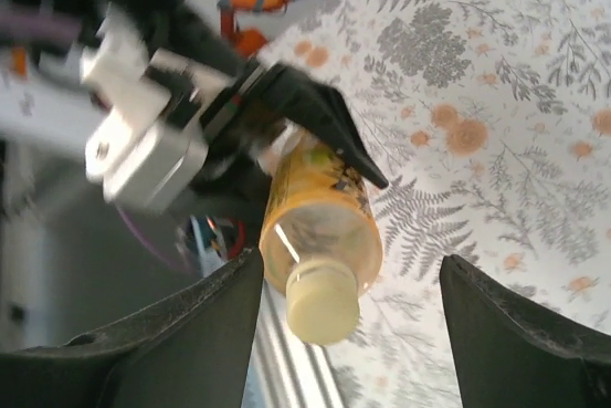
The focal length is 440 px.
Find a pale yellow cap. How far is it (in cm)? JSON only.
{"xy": [323, 285], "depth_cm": 17.4}
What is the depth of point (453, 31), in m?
0.56
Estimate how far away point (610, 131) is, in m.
0.42
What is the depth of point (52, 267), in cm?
77.2
